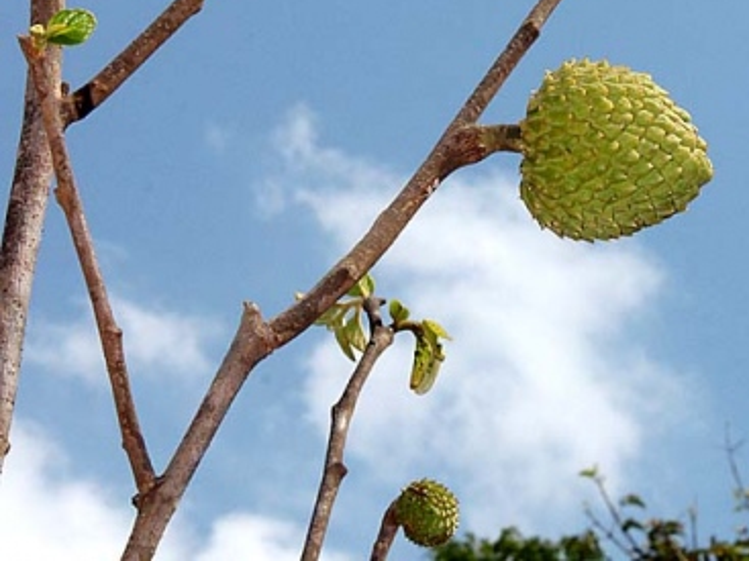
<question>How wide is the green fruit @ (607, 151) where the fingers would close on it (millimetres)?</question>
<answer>51</answer>
